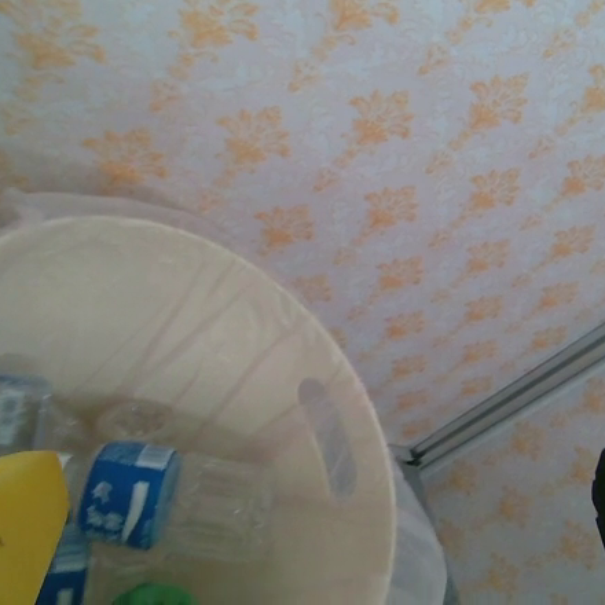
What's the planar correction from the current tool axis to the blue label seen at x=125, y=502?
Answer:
12.4 cm to the left, then 20.0 cm down.
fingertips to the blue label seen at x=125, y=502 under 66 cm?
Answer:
Yes.
